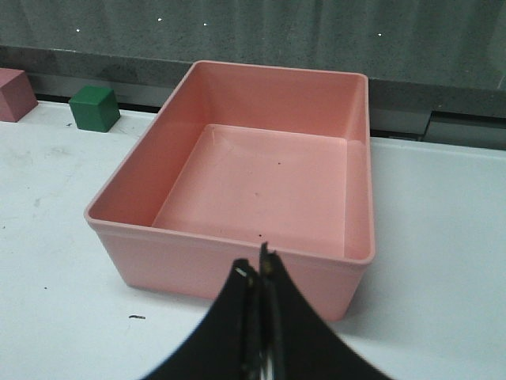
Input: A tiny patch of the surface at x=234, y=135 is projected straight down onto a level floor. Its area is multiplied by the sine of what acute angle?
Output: about 90 degrees
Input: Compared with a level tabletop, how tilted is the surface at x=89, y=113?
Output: about 84 degrees
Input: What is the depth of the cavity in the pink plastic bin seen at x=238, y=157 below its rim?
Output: about 9.8cm
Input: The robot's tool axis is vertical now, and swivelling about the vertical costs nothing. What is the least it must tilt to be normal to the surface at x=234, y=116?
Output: about 88 degrees
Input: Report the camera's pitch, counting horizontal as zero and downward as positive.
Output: about 44 degrees
